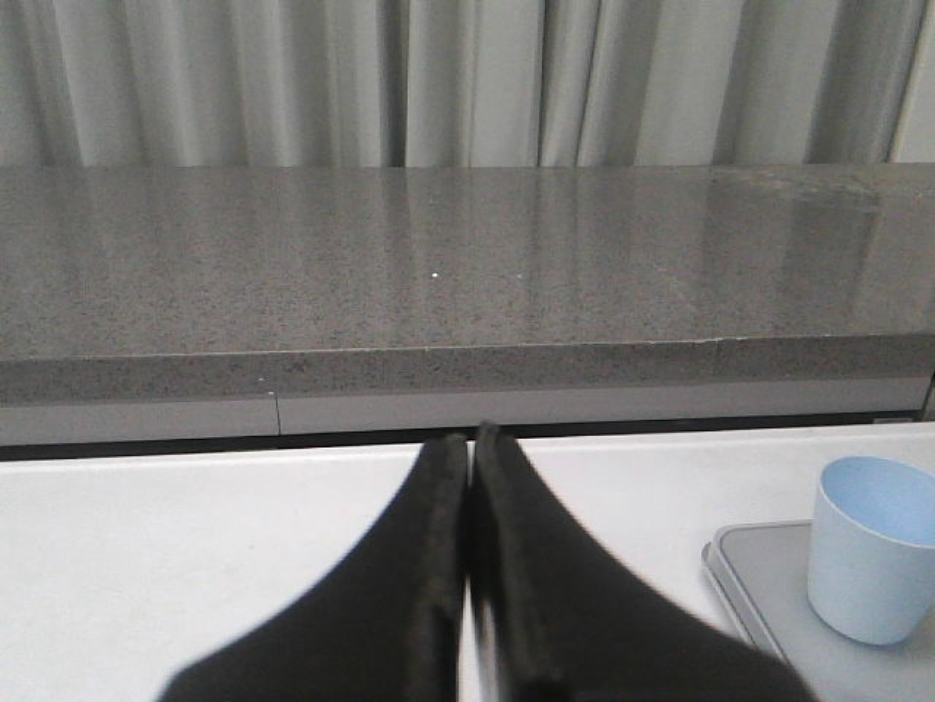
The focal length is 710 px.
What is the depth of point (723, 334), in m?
0.611
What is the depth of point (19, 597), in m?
0.470
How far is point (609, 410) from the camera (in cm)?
63.4
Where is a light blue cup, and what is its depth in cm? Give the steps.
Location: (871, 559)
Edges: (871, 458), (871, 642)
Apparent span = 642 - 458 = 184 px
True span ≈ 9.9 cm
Distance = focal length * true span / apparent span = 710 * 9.9 / 184 = 38.2 cm
